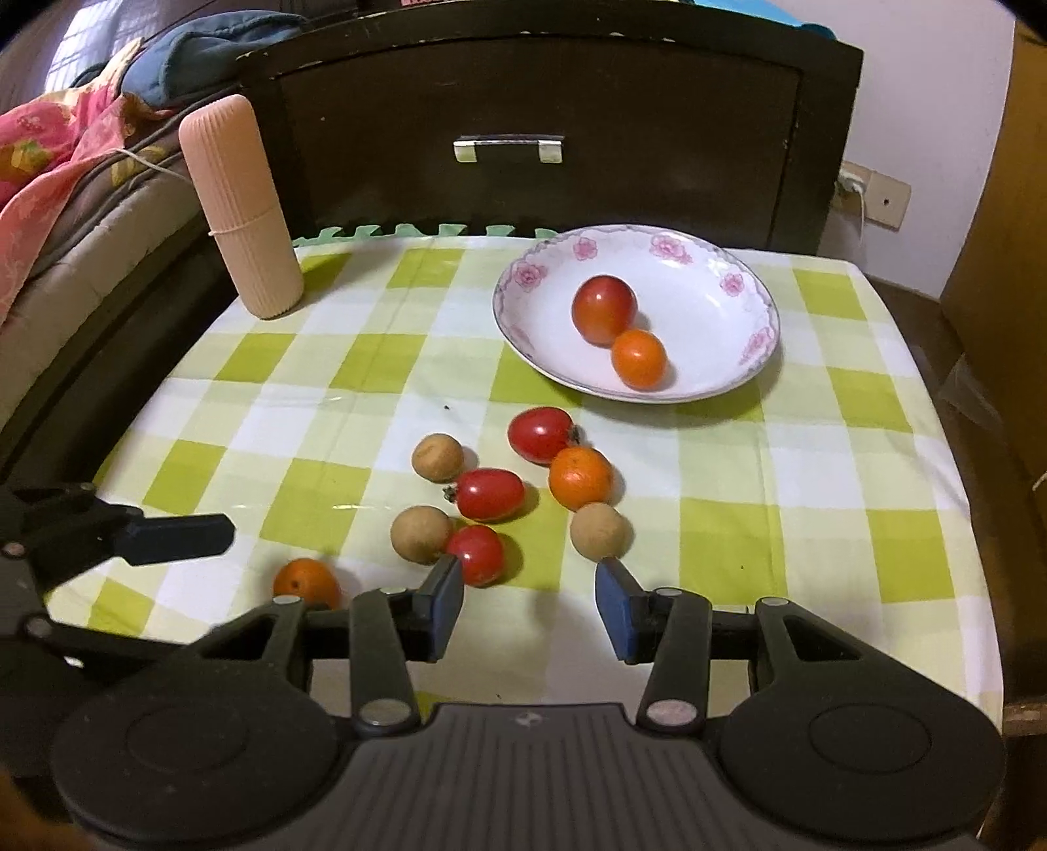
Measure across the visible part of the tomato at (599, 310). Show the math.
Real size ≈ 4.2 cm
Endpoints: (579, 331), (627, 284)
Size in pixels = √((627 − 579)² + (331 − 284)²) = 67 px
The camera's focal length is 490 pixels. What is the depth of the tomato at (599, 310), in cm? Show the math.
Depth = focal length × real size / size in pixels = 490 × 4.2 / 67 = 30.7 cm
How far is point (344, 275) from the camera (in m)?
0.391
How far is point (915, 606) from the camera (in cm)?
18.9
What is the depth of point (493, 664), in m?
0.203
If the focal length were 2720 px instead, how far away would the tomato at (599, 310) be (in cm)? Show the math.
Depth = focal length × real size / size in pixels = 2720 × 4.2 / 67 = 170.5 cm
